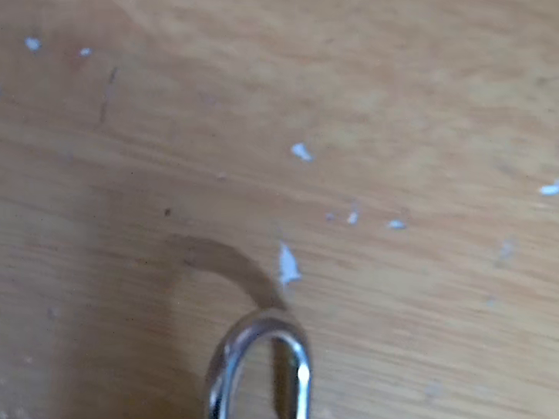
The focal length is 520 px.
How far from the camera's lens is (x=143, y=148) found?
9.9 centimetres

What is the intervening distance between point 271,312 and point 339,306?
14mm

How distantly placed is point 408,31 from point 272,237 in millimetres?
46

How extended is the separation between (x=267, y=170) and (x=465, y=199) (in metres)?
0.040

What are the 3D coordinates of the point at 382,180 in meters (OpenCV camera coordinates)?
(0.018, -0.005, 0.112)

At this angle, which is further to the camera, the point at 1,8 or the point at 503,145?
the point at 503,145

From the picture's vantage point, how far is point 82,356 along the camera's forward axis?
0.095m

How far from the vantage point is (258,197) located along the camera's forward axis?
0.105 meters

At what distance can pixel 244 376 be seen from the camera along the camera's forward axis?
0.340 ft

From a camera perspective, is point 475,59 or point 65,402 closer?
point 65,402

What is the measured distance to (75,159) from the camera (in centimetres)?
9.5

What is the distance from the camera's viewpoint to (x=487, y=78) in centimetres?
11.7

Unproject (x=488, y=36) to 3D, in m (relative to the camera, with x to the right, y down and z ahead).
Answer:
(0.038, -0.031, 0.117)

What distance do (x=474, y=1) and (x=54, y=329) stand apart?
0.333ft

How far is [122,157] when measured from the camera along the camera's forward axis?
98mm

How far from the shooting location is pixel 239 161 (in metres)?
0.104

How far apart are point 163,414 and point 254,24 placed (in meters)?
0.074

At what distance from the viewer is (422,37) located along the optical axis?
0.374 feet

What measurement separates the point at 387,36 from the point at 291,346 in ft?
0.196

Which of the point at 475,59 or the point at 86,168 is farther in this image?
the point at 475,59

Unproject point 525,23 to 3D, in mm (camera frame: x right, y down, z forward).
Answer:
(45, -33, 119)
